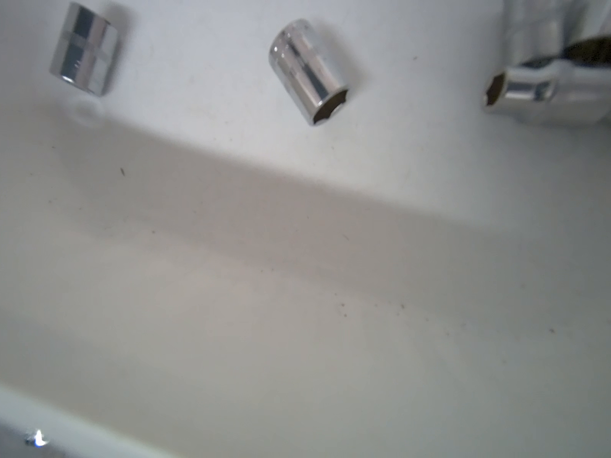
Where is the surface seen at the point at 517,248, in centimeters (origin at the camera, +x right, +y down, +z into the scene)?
(7.3, 0.6, 9.2)

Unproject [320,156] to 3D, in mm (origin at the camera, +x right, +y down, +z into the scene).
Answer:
(5, -25, 95)

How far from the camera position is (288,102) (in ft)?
0.312

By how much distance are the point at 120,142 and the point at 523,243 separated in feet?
0.504

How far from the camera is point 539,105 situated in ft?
0.268

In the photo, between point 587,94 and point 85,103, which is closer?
point 587,94

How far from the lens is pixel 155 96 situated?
0.324ft

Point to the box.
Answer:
[291, 277]

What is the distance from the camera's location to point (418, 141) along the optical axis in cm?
9.3

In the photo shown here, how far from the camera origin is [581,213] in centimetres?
9.0

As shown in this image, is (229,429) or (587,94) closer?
(587,94)

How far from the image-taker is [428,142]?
9.2 centimetres

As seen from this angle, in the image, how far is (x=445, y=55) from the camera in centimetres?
9.1

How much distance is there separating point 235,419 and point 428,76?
14.3 centimetres

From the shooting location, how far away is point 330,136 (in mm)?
94

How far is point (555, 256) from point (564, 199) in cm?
1.8

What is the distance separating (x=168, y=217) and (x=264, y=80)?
0.201ft
